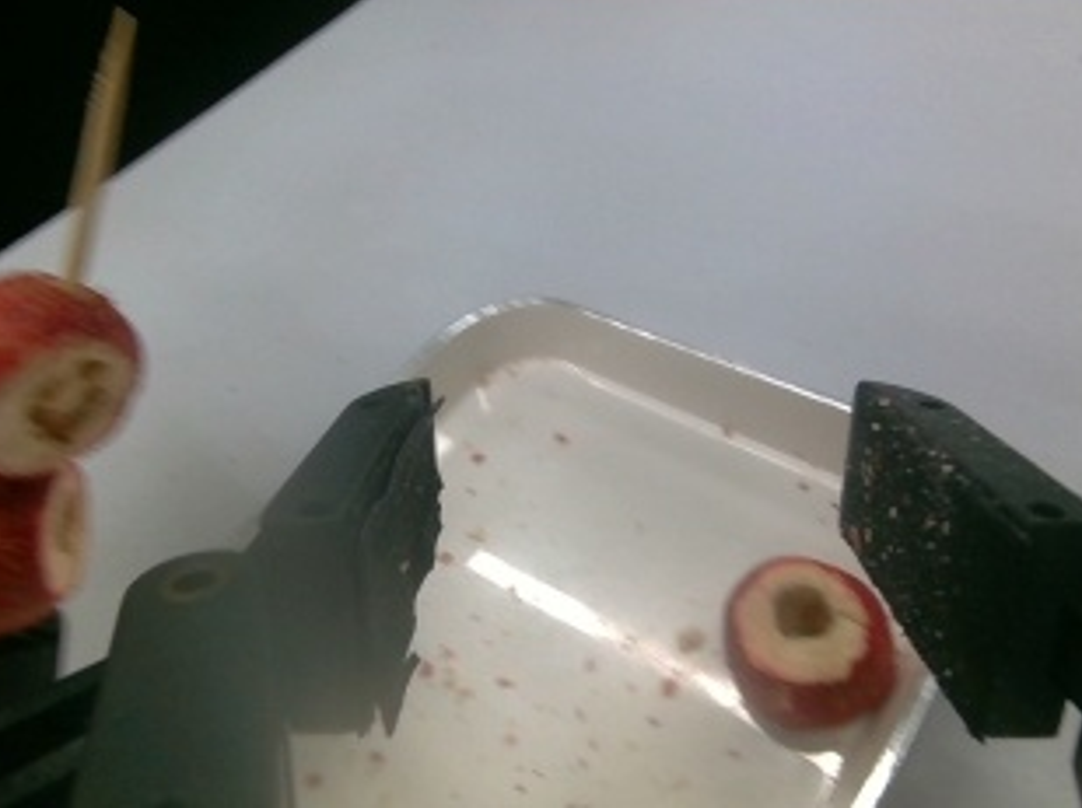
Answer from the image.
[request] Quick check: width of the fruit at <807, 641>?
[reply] 2.8 cm
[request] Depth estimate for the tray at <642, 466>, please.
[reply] 18.9 cm
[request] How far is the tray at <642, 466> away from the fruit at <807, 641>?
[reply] 6.6 cm
